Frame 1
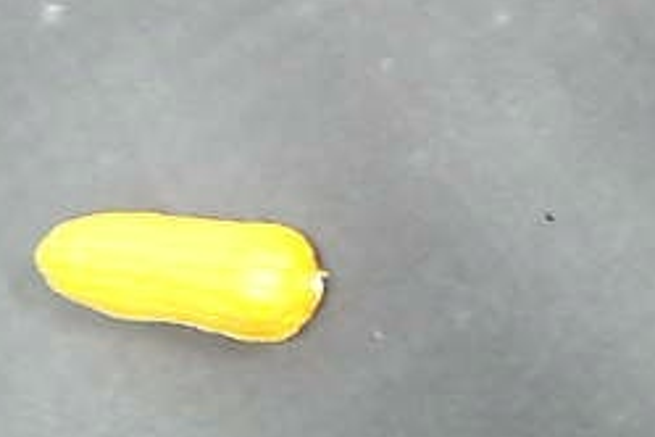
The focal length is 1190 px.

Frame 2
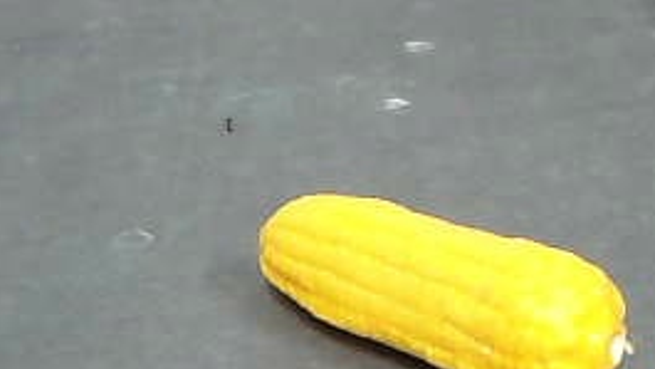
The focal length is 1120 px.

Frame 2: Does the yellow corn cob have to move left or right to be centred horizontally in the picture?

Left

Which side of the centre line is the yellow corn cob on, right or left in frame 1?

Left

